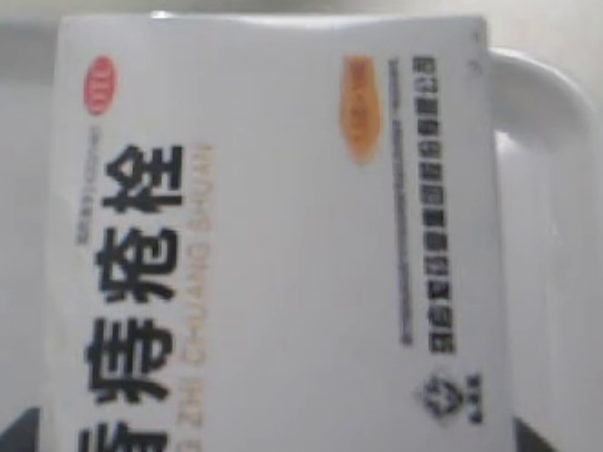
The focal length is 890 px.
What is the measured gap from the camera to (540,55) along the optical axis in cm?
25.3

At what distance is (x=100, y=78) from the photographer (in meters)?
0.105

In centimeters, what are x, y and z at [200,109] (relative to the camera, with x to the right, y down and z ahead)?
(-1.2, -1.4, 10.4)

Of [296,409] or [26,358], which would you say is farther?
[26,358]

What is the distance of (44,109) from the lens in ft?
0.781

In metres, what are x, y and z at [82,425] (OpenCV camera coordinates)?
(-0.023, 0.021, 0.092)

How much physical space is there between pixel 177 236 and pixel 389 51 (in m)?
0.034

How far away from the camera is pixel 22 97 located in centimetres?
24.0

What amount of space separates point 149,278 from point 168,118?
0.76 inches

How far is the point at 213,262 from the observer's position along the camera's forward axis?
9.8 cm

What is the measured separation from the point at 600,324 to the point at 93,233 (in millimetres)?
139

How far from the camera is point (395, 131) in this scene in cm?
10.3

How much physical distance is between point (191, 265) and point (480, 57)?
0.042 m

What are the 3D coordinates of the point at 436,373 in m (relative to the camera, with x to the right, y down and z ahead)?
(0.014, 0.016, 0.095)

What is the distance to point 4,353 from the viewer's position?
0.200 m

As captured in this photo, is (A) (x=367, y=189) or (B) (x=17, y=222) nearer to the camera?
(A) (x=367, y=189)

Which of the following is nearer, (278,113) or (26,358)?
(278,113)

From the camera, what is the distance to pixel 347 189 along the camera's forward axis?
101 mm

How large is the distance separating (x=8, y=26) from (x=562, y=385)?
17.3 centimetres

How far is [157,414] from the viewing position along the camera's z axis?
0.303 ft

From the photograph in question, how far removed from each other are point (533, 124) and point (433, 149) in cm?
14.2
